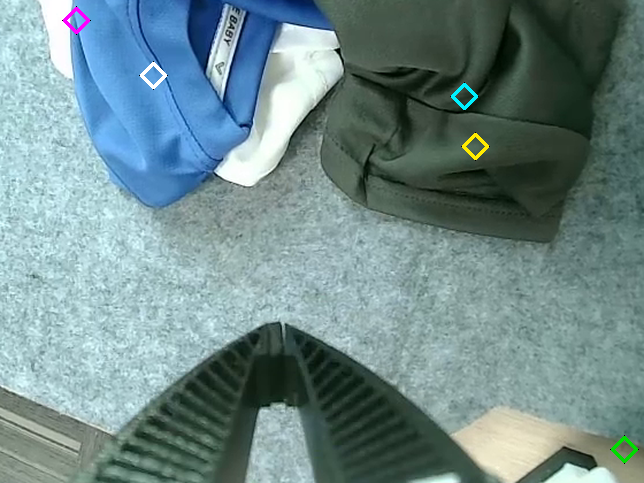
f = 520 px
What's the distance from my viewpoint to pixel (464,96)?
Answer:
213 mm
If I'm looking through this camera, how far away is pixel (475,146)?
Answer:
202 mm
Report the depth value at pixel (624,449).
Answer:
232 mm
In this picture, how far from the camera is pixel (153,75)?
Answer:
222 mm
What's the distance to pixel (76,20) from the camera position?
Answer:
224 mm
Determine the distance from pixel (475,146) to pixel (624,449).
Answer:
152 mm
